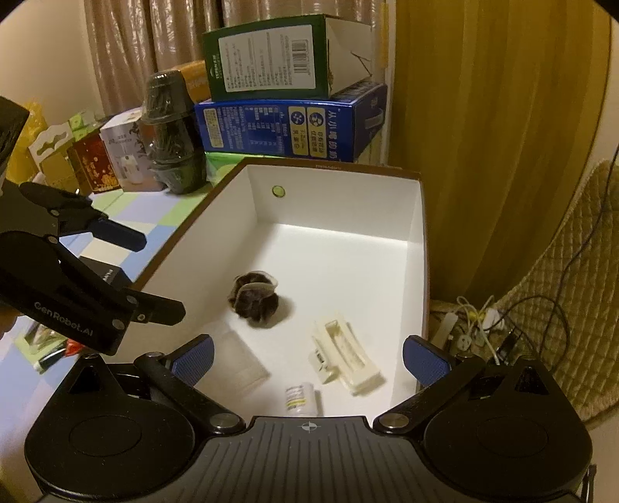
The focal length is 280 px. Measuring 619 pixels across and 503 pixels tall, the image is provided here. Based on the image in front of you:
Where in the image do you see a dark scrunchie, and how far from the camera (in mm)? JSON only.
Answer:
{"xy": [253, 300], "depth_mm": 305}

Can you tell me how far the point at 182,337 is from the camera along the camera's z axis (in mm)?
307

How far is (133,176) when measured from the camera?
56.4 cm

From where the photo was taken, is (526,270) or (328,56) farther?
(526,270)

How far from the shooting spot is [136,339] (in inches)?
9.25

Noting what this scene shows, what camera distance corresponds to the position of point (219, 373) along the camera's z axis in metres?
0.29

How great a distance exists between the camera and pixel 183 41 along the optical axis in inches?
43.06

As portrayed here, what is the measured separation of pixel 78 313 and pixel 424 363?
0.527 ft

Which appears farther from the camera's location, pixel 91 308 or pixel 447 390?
pixel 91 308

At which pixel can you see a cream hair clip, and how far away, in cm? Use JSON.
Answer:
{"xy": [346, 358], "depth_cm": 27.2}

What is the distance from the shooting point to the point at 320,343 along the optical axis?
28.8 cm

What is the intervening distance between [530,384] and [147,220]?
1.983ft

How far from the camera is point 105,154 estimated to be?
0.54 meters

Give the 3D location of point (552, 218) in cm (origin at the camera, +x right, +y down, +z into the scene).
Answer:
(64.0, -12.9, 54.8)

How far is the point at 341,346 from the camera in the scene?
0.28 metres

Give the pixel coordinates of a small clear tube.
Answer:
[301,398]

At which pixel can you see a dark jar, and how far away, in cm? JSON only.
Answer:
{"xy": [170, 132], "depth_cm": 45.9}

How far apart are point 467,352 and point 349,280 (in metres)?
0.46

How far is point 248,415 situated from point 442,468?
0.839 ft

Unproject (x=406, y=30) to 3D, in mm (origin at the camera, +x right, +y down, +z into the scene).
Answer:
(183, -439, 378)

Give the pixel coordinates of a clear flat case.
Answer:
[236,360]

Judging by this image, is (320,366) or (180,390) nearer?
(180,390)
